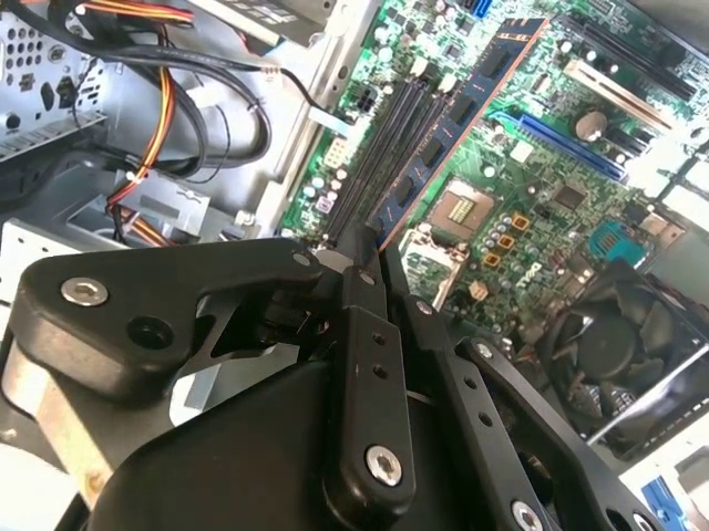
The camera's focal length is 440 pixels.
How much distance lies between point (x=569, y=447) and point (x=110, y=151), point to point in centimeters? ~30.7 centimetres
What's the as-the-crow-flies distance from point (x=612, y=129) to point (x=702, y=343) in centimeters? ~15.5 centimetres
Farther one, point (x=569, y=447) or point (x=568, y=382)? Point (x=568, y=382)
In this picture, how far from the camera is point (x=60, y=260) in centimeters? ~7.1 centimetres
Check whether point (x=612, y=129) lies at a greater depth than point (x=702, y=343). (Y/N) Y
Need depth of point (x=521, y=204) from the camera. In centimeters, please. ~33.4 centimetres
